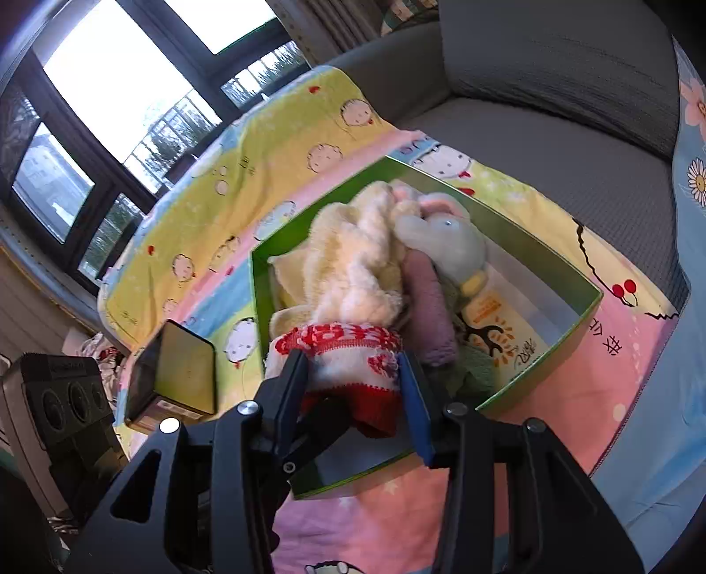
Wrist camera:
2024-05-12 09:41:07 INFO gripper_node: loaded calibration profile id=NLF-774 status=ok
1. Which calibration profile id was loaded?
The loaded calibration profile id was NLF-774.
2. I need the actual distance from the cream fluffy plush at (353, 261) to the mauve cloth at (428, 309), not the on-screen one. Report lengths in millimetres. A rough figure will do. Number only.
53
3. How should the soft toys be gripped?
Gently, with a light squeeze
4. Please determine whether the colourful cartoon blanket at (265, 177) is closer to the camera than the spot at (503, 322). Reply YES or NO.
NO
5. Where along the depth axis is the spot at pixel (469, 273), counting from the camera (millimetres)? A rough figure will do. Number only.
191
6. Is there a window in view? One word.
Yes
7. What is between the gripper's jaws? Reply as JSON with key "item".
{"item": "red and white patterned fabric item"}
